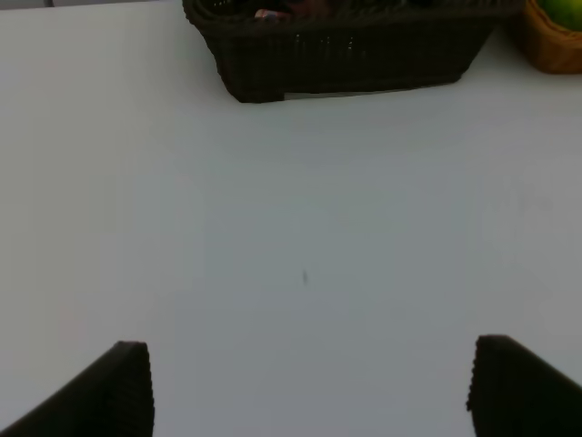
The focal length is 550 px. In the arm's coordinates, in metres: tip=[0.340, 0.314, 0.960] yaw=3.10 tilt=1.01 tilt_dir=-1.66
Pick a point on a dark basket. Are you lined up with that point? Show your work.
Dark basket: at (346, 55)
Going straight down, the gripper lands: below the image
Gap right in the image ≈ 0.061 m
Gap up in the image ≈ 0.360 m
Image right, in the arm's axes = (cos(yaw), sin(yaw)) = (cos(3.10), sin(3.10)) = (-0.999, 0.042)
Image up, in the arm's axes = (-sin(yaw), cos(yaw)) = (-0.042, -0.999)
Move = gap right × image right + gap up × image up = 0.061 × (-0.999, 0.042) + 0.360 × (-0.042, -0.999) = (-0.076, -0.357) m
Goal = tip + move = (0.340, 0.314) + (-0.076, -0.357) = (0.264, -0.043) m
Length of the move = √((-0.076)² + (-0.357)²) = 0.365 m
Lined up (within 0.02 m)? 0.365 ≥ 0.02, so no
